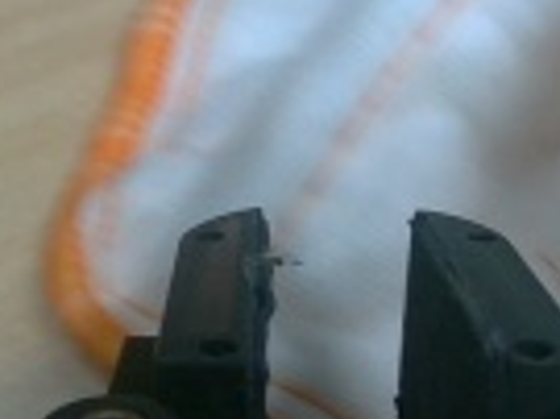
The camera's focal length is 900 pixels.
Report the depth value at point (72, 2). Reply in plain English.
The z-distance from the camera to point (72, 2) is 16.1 centimeters.
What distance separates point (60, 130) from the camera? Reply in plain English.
The camera depth at point (60, 130) is 14.5 centimeters.
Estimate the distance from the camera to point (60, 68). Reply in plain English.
In camera coordinates, point (60, 68) has a depth of 15.2 centimeters.
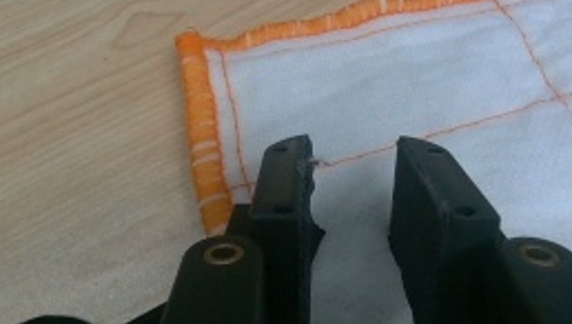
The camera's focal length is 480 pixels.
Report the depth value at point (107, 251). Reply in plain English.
The z-distance from the camera to point (107, 251) is 11.1 centimeters.
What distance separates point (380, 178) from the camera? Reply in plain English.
The camera depth at point (380, 178) is 11.6 centimeters.
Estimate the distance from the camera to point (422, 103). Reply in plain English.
In camera coordinates, point (422, 103) has a depth of 12.6 centimeters.
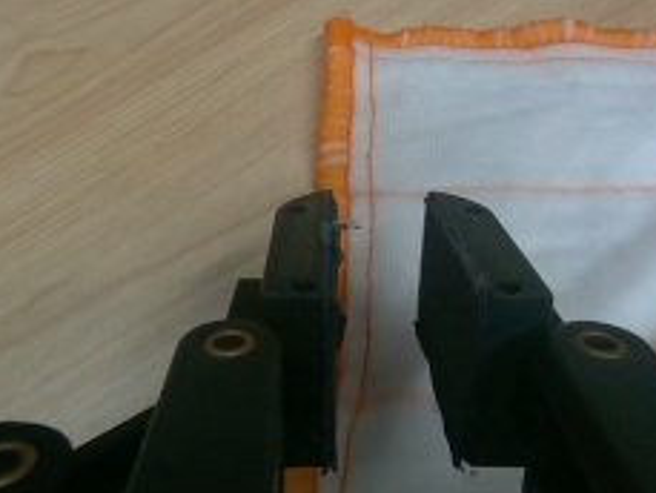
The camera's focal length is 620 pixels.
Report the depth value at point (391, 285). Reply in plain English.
The z-distance from the camera to point (391, 285) is 12.2 centimeters.
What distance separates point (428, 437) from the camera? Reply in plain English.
The camera depth at point (428, 437) is 11.3 centimeters.
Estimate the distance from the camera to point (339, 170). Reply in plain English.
In camera coordinates, point (339, 170) has a depth of 13.7 centimeters.
